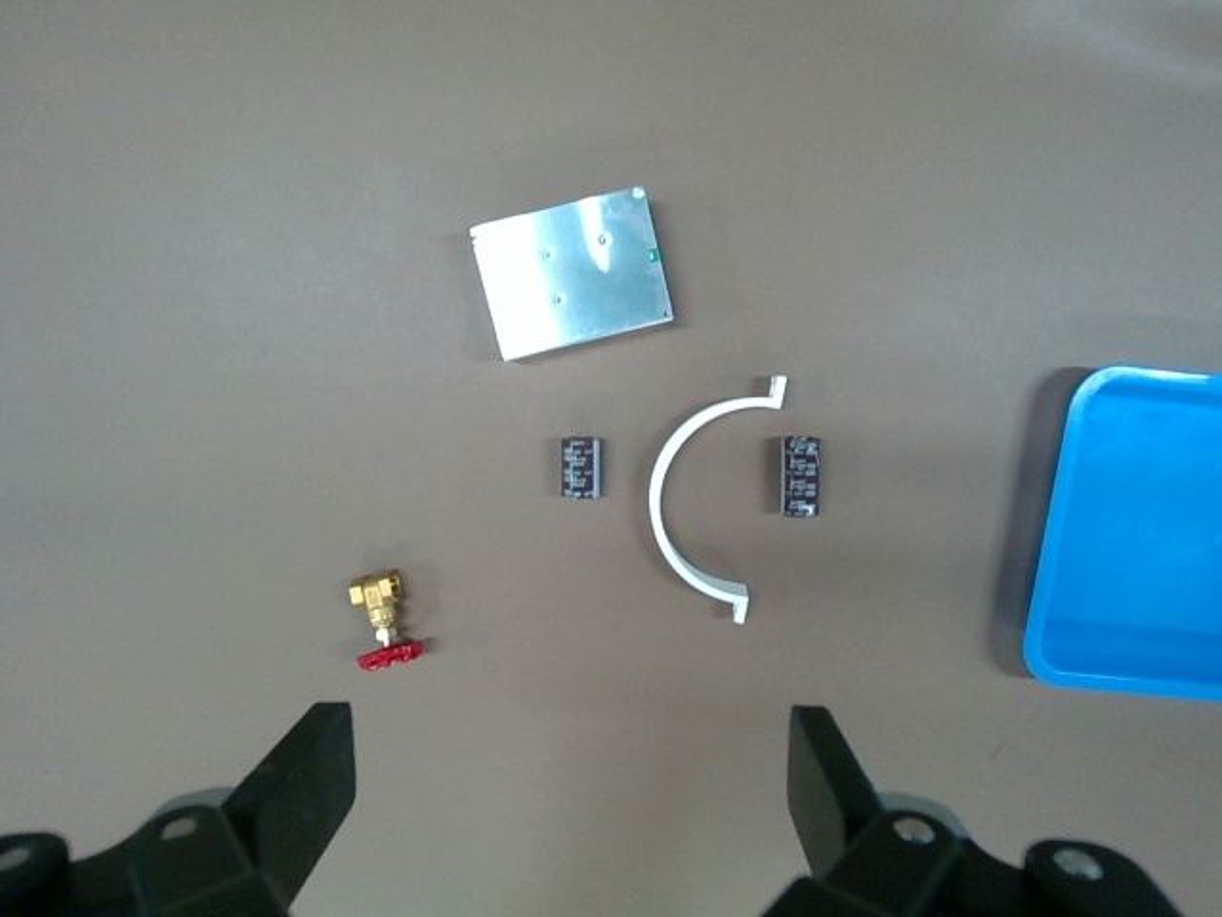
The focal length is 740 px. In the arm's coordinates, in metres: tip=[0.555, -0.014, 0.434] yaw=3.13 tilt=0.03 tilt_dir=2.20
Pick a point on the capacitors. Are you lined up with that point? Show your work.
Capacitors: pixel (583, 465)
Spot straight below the gripper: (594, 486)
Gap right in the picture ≈ -0.007 m
Gap up in the picture ≈ 0.017 m
Picture right, in the arm's axes = (cos(yaw), sin(yaw)) = (cos(3.13), sin(3.13)) = (-1.000, 0.012)
Picture up, in the arm's axes = (-sin(yaw), cos(yaw)) = (-0.012, -1.000)
Move = gap right × picture right + gap up × picture up = -0.007 × (-1.000, 0.012) + 0.017 × (-0.012, -1.000) = (0.007, -0.017) m
New position = tip + move = (0.555, -0.014) + (0.007, -0.017) = (0.562, -0.031) m
Length of the move = √(0.007² + (-0.017)²) = 0.018 m
Lined up (within 0.02 m)? 0.018 < 0.02, so yes
